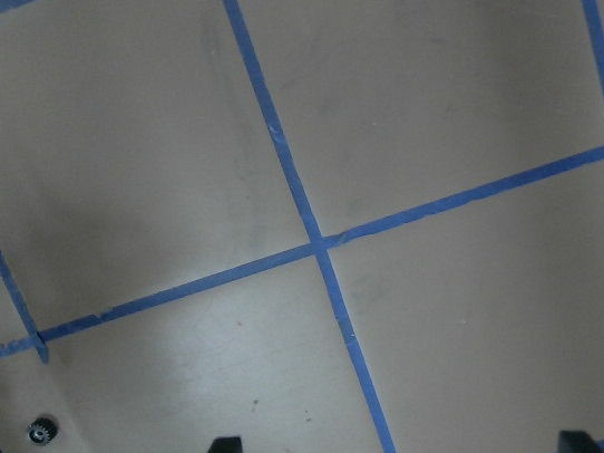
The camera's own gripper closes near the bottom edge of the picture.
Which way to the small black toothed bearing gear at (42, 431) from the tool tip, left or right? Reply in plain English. I'm going with left.
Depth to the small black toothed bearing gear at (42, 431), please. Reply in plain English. Roughly 44.3 centimetres from the viewpoint.
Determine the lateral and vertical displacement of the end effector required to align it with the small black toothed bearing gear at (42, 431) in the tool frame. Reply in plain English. Move 28.4 centimetres to the left and 12.1 centimetres down.
